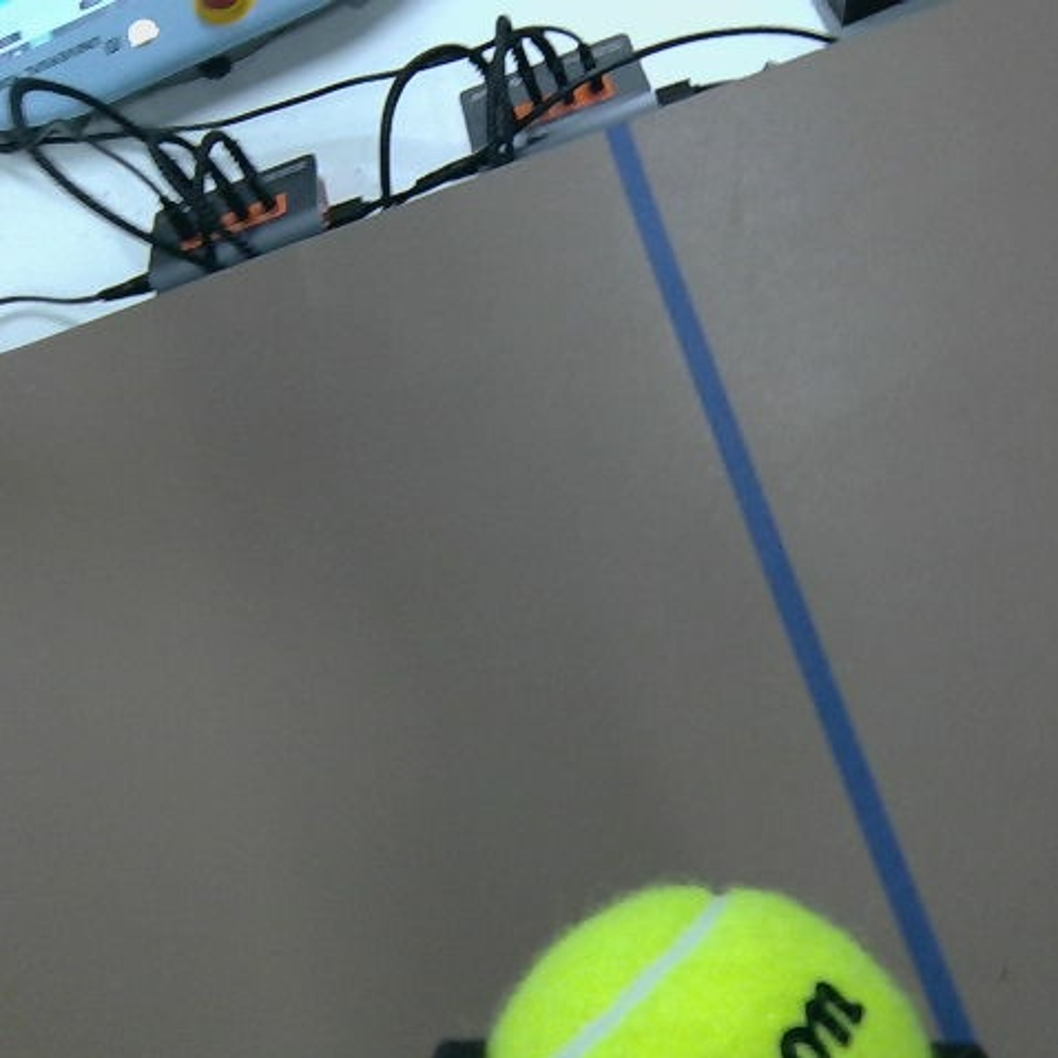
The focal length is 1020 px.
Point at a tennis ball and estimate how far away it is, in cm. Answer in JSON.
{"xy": [680, 974], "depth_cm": 13.0}
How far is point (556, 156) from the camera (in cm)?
41.0
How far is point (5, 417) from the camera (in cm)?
41.9
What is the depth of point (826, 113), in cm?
39.8
